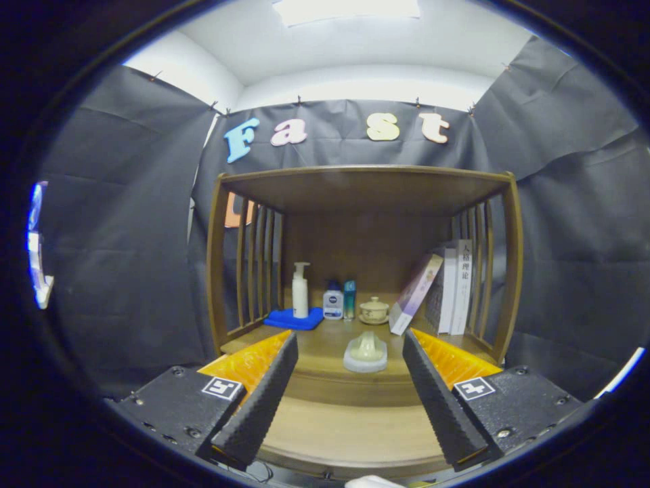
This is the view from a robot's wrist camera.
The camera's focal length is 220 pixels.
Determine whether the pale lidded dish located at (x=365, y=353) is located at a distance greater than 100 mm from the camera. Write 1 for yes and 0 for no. 1
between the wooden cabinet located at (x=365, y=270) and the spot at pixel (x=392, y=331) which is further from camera the wooden cabinet located at (x=365, y=270)
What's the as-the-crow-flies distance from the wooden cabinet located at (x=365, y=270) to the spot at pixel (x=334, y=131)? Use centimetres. about 91.9 cm
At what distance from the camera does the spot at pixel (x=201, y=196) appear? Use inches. about 41.8 in
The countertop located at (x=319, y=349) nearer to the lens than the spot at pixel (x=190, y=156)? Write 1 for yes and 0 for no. 1
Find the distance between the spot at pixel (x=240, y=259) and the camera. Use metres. about 0.442 m
